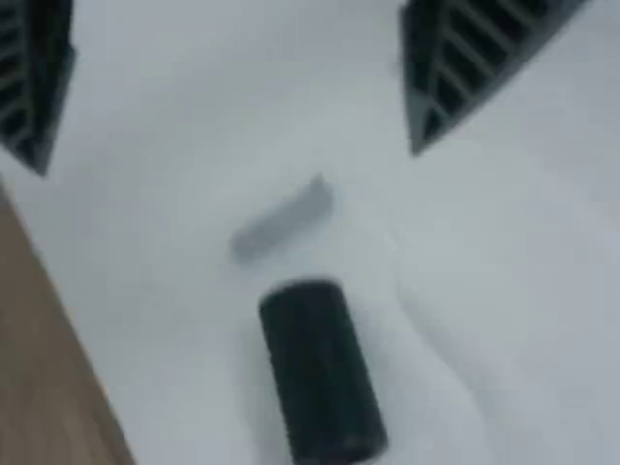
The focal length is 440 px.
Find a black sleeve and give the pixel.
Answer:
(320, 368)

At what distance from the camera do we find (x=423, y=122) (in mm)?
89

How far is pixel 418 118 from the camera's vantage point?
0.089 metres

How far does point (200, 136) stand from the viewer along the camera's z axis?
18.2cm

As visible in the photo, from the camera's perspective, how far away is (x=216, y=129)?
0.598 ft

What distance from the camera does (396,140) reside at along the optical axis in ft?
0.630

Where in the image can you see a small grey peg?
(282,221)
